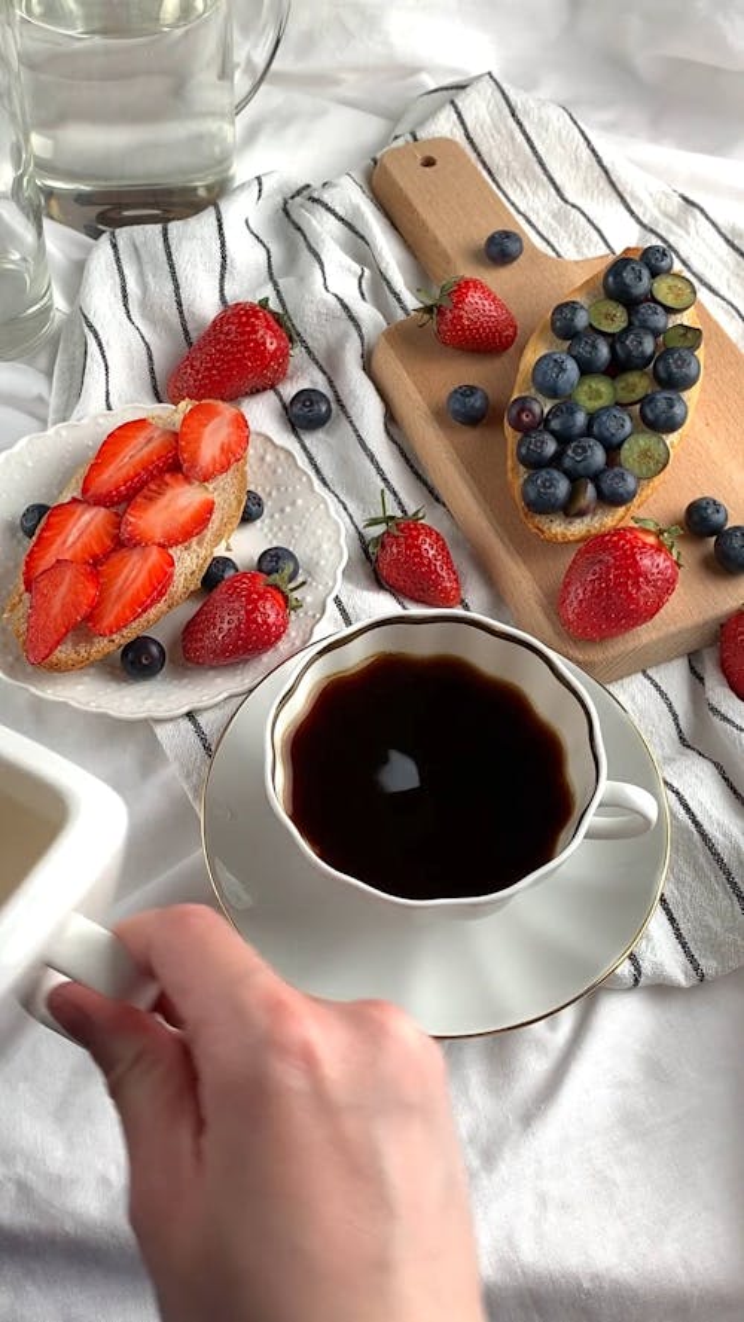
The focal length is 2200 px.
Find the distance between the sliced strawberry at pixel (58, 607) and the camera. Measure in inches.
29.1
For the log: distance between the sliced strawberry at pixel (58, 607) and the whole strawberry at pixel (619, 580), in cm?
19.2
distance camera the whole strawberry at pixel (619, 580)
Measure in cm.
75.8
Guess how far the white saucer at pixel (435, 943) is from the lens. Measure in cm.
67.6
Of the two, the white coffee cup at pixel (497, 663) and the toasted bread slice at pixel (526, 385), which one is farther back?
toasted bread slice
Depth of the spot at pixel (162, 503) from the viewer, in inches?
30.3
